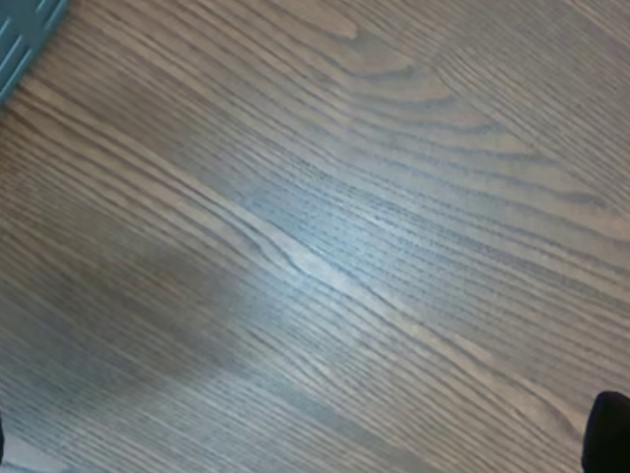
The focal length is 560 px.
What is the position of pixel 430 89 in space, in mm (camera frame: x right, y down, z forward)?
(66, -85, 327)

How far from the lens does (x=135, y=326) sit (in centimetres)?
29.2

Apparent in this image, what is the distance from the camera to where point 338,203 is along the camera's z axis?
0.315m

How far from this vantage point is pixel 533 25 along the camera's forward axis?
1.118 ft

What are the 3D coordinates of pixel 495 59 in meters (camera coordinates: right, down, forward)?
(0.107, -0.105, 0.336)

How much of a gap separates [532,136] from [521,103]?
21mm

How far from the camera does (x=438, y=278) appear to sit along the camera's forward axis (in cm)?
32.9

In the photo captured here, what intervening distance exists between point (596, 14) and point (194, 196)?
10.60 inches

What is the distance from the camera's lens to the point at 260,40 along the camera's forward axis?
30.4 cm

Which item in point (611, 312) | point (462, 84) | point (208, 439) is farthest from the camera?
point (611, 312)

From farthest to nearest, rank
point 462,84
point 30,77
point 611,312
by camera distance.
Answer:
point 611,312
point 462,84
point 30,77

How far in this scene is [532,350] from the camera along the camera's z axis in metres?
0.343

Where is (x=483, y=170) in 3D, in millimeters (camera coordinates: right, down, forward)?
(99, -39, 335)

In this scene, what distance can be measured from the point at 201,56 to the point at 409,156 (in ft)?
0.421

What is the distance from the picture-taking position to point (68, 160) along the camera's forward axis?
0.929ft

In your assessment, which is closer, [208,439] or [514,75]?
[208,439]

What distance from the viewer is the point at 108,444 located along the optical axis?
0.952 feet

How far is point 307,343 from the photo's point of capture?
0.313 meters

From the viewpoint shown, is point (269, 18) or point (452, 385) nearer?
point (269, 18)

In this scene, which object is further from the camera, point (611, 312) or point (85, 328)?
point (611, 312)

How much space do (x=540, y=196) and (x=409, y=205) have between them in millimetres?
84

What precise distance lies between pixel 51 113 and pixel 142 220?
0.237 feet

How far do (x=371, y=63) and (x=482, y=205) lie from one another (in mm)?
105
